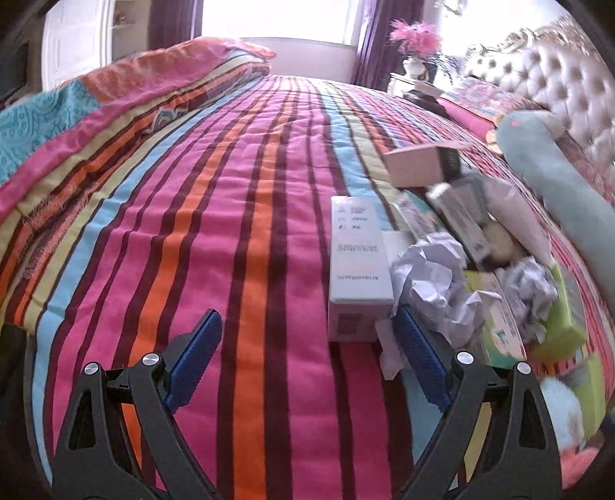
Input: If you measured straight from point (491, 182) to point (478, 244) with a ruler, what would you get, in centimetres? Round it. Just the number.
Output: 8
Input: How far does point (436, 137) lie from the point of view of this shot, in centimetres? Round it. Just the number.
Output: 50
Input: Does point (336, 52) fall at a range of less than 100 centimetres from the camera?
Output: no
